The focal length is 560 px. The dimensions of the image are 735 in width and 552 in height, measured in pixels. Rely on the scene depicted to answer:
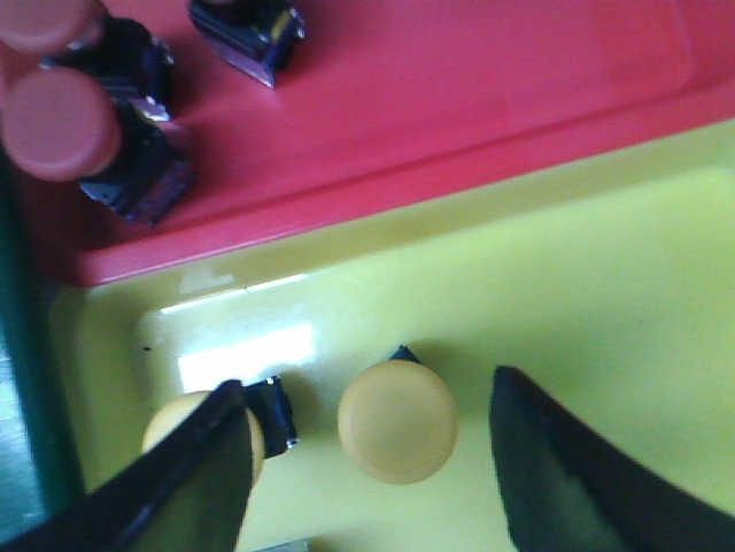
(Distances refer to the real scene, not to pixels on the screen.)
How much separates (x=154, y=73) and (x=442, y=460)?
0.187 meters

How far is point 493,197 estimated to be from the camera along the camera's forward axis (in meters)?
0.235

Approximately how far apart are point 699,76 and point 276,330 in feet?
0.718

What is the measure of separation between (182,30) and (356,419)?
0.197m

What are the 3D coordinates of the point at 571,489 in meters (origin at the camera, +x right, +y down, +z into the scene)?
(0.029, 0.032, 0.080)

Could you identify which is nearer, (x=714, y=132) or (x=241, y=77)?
(x=714, y=132)

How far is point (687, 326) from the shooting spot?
0.809ft

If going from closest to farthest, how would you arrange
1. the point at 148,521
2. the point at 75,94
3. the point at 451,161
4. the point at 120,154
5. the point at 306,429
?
the point at 148,521 < the point at 75,94 < the point at 120,154 < the point at 451,161 < the point at 306,429

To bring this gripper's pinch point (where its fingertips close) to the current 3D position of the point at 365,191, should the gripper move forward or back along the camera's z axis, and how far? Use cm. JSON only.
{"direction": "forward", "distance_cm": 11.0}

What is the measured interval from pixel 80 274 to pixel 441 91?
0.565ft

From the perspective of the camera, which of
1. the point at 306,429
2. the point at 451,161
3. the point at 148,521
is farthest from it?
the point at 306,429

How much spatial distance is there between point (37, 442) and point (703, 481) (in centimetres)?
25.8

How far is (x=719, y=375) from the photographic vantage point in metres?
0.244

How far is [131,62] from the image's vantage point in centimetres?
22.1

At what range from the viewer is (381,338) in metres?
0.251

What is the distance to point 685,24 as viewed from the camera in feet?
0.847

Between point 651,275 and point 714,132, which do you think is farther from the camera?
point 651,275

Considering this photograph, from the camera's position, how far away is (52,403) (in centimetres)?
19.5

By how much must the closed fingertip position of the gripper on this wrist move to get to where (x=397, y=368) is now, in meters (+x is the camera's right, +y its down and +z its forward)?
(0.008, 0.001, 0.061)

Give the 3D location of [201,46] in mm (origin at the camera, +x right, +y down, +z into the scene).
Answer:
(-75, -100, 263)

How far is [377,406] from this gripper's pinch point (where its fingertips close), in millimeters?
60

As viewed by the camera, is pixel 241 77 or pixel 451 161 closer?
pixel 451 161

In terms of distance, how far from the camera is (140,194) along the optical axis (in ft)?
0.747

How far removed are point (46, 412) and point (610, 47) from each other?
10.68 inches

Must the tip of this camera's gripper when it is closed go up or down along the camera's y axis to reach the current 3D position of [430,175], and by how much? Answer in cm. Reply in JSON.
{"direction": "up", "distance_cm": 6.7}

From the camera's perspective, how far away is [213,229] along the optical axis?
0.741ft

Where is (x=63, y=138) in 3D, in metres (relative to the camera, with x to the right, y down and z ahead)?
(-0.096, -0.040, 0.183)
